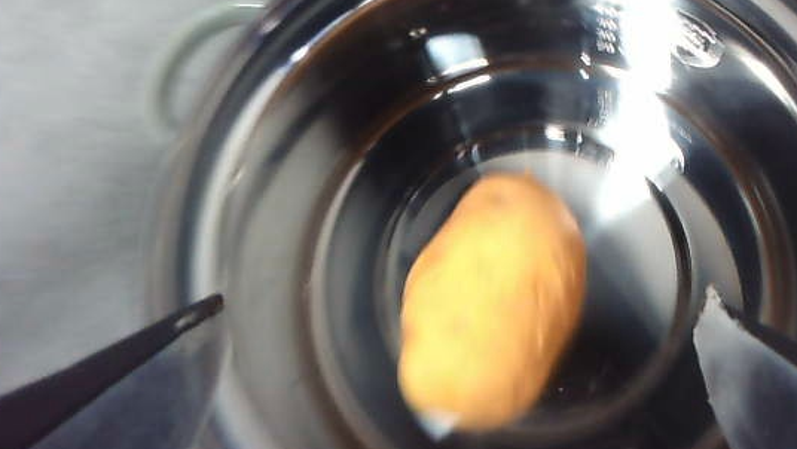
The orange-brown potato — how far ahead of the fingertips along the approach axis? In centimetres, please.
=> 8.0 centimeters
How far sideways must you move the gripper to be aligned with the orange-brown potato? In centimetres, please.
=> right 0.9 centimeters
